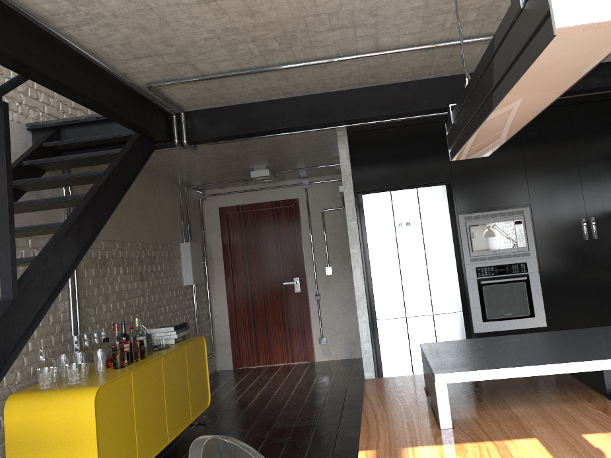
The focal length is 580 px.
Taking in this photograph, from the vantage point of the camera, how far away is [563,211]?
481 centimetres

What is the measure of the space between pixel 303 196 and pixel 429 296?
3483 millimetres

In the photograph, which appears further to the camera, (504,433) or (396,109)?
(396,109)

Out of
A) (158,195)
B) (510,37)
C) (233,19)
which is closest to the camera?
(510,37)

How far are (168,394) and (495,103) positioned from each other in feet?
13.1

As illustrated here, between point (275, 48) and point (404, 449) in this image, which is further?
point (275, 48)

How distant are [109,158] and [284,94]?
120 cm

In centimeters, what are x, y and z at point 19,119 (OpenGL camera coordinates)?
(-198, 76, -403)

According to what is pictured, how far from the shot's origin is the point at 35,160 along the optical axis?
11.9 feet

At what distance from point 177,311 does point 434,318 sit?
321 centimetres

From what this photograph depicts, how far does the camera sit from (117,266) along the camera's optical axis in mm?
5371

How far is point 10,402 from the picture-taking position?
346 centimetres

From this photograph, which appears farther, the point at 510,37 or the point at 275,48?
the point at 275,48

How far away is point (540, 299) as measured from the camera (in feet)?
15.7

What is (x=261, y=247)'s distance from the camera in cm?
814

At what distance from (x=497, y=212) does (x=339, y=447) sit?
2.25 m

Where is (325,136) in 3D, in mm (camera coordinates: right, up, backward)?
(189, 859, -5366)

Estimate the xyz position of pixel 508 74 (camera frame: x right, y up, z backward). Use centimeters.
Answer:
(35, 27, -99)

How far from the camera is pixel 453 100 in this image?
12.5 ft

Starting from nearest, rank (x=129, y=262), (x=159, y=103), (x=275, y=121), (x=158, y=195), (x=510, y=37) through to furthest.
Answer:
(x=510, y=37), (x=159, y=103), (x=275, y=121), (x=129, y=262), (x=158, y=195)

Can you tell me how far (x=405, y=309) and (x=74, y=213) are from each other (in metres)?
2.95

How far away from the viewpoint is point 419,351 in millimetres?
4899

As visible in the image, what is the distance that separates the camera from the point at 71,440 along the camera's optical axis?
3.39 m
